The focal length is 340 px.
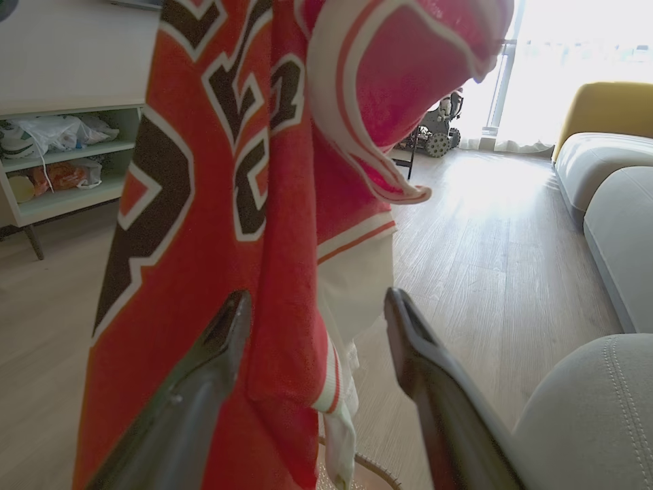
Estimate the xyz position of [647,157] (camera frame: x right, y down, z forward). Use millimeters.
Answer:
(1340, -365, 1422)

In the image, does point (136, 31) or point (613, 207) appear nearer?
point (613, 207)

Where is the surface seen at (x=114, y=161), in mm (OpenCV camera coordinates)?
(-1039, -407, 1609)

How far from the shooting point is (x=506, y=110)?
11.417 ft

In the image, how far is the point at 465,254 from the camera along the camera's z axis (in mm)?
1368

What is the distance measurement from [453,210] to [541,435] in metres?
1.53

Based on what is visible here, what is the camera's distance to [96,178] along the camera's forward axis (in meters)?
1.48

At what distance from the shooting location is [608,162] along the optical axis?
1478 mm

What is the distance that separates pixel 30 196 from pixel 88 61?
0.71m

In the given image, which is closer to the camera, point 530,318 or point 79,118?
point 530,318

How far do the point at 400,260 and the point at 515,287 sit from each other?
389 mm

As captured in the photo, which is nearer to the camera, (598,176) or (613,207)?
(613,207)

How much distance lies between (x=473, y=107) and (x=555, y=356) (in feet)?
11.16

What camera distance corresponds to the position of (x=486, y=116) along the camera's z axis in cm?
358.3

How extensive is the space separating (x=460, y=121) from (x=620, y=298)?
3.17 meters

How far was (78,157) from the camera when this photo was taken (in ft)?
4.36

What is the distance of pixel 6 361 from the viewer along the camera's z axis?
0.76 metres

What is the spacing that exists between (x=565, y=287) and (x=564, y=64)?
119.54 inches

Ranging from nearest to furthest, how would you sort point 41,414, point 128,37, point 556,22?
point 41,414
point 128,37
point 556,22

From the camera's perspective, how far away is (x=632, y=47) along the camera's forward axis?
2901mm

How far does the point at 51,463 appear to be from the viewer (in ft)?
1.83

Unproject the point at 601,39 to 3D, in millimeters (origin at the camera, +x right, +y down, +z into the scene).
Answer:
(2424, -1816, 2977)

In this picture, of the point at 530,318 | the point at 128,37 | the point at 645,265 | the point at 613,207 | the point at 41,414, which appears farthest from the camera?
the point at 128,37
